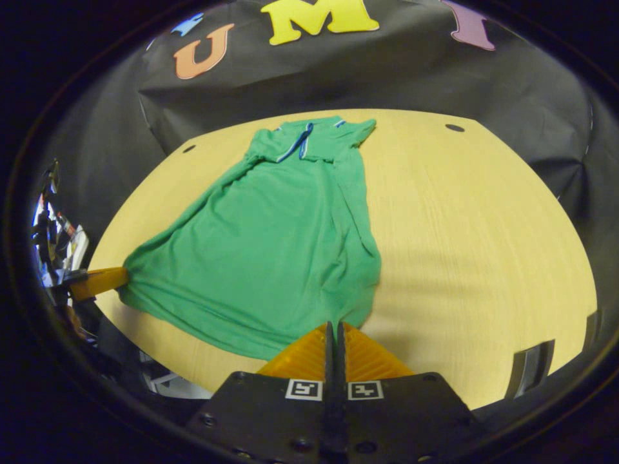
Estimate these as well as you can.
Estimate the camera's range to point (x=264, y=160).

approx. 36.8cm

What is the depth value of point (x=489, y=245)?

approx. 17.7cm

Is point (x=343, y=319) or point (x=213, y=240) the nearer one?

point (x=343, y=319)

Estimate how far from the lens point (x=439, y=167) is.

approx. 27.7cm

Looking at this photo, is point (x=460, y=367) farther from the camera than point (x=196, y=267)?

no

